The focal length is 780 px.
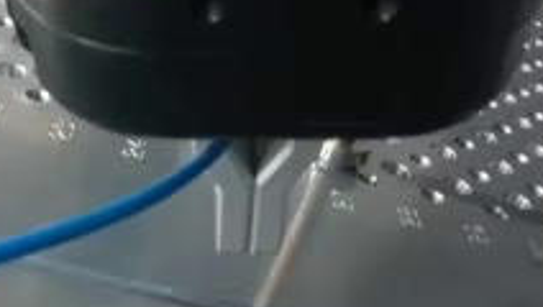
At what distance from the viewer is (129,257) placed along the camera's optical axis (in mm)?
170

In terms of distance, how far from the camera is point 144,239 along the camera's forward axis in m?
0.18

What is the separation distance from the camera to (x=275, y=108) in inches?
3.48

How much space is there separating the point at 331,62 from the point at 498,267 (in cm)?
14.8

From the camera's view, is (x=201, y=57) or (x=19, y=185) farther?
(x=19, y=185)

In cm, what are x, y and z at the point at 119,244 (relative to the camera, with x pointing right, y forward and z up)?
(-3.4, 17.3, -2.1)

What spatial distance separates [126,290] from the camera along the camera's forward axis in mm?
162

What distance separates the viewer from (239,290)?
0.17 m

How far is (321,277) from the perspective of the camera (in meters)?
0.19

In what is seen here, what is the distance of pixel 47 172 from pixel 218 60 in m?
0.12

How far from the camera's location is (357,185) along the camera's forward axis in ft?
0.75

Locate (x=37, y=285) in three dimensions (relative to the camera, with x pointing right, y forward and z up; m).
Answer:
(-0.048, 0.154, -0.027)

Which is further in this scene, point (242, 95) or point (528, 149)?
point (528, 149)

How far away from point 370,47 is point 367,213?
0.14 m

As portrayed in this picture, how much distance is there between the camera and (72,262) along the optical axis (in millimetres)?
163

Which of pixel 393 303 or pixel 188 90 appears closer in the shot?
pixel 188 90

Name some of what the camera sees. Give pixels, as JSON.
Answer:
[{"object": "thin upright post", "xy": [290, 241]}]
